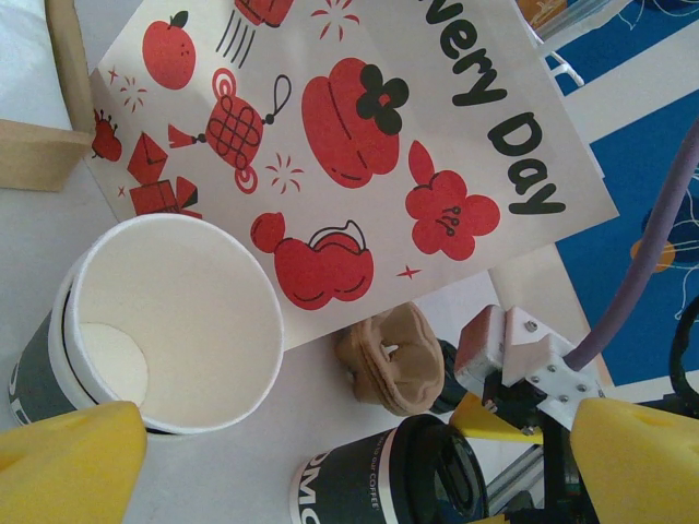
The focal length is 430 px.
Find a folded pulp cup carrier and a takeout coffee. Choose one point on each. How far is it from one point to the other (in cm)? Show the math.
Folded pulp cup carrier: at (399, 354), depth ≈ 43.7 cm
Takeout coffee: at (165, 317), depth ≈ 22.7 cm
Difference in the image plane ≈ 16.2 cm
Depth difference = 43.7 − 22.7 = 21.0 cm
Total distance = √(difference in the image plane² + depth difference²) = √(16.2² + 21.0²) = 26.5 cm
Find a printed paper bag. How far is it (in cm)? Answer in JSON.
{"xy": [360, 143], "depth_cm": 19.7}
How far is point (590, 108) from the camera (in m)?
0.797
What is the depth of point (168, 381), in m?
0.234
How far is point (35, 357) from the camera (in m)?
0.164
